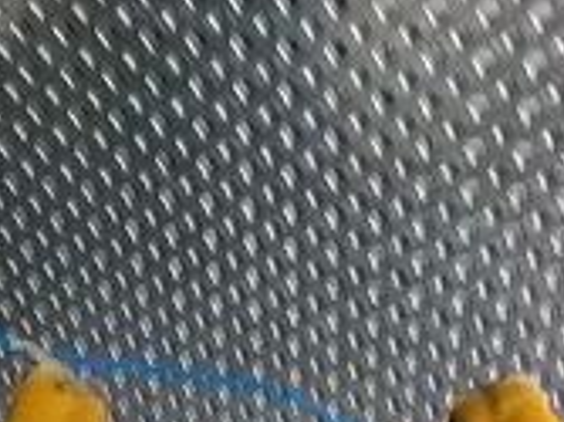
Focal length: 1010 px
Which is nearer in depth, the spot at pixel 21,346 or the spot at pixel 194,109?
Answer: The spot at pixel 194,109.
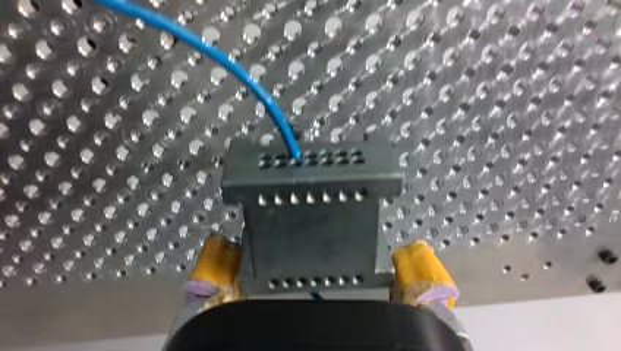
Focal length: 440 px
Which is nearer in depth, the grey holder at 311,220 or the spot at pixel 388,328?
Answer: The spot at pixel 388,328.
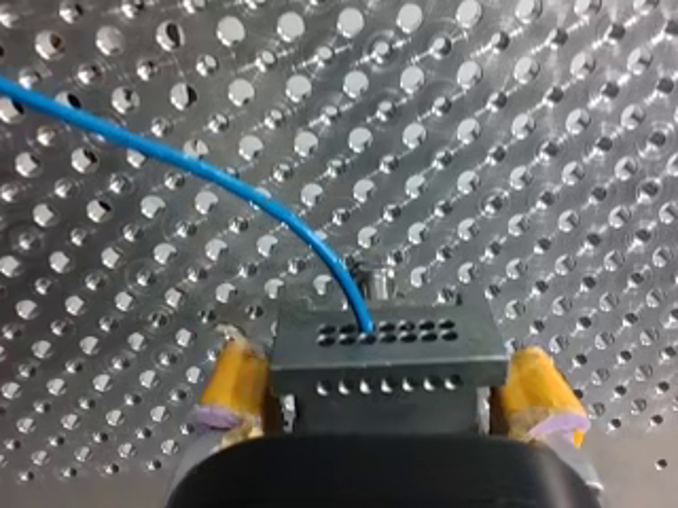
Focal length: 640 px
Which is nearer in depth, the spot at pixel 482,191 or the connector at 388,354?
Answer: The connector at 388,354.
